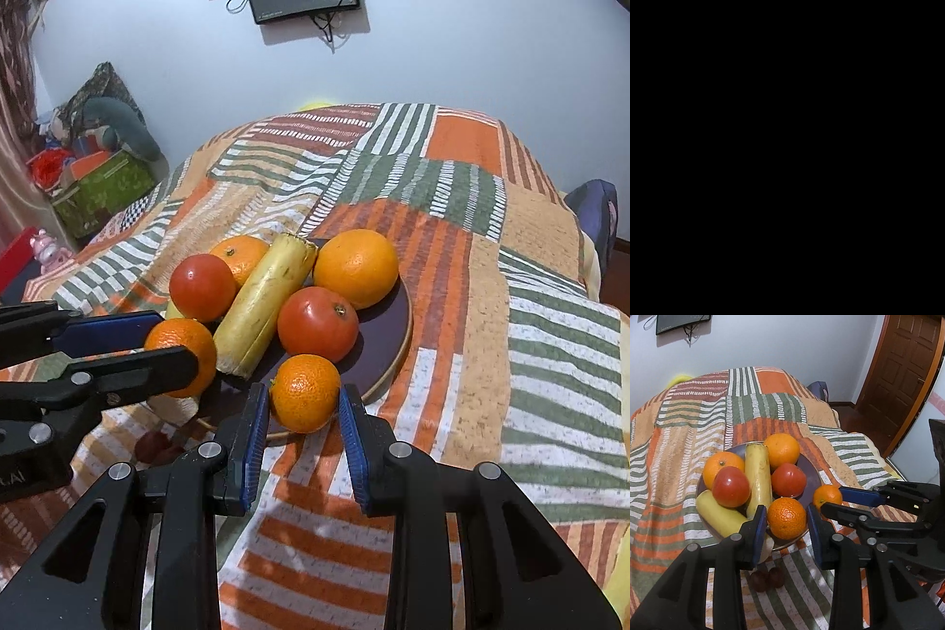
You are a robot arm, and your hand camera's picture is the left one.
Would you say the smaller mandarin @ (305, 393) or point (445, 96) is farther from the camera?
Point (445, 96).
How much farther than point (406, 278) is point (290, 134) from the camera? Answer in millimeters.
181 mm.
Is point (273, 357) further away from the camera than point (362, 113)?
Nope.
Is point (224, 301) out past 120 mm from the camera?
Yep.
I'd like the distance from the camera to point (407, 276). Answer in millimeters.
237 mm.
